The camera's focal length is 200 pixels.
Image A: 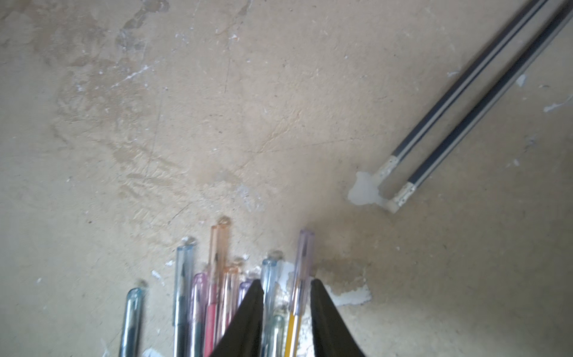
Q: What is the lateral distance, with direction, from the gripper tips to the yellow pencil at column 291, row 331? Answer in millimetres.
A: 4 millimeters right
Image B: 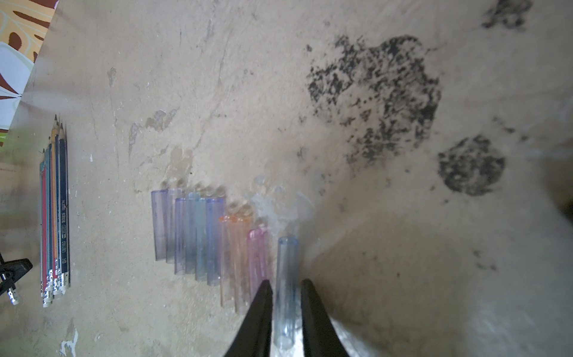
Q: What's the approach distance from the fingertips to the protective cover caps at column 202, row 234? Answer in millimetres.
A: 36 millimeters
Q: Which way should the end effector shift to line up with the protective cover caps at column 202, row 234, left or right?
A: left
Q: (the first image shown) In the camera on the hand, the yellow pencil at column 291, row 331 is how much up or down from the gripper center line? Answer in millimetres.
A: 49 millimeters down
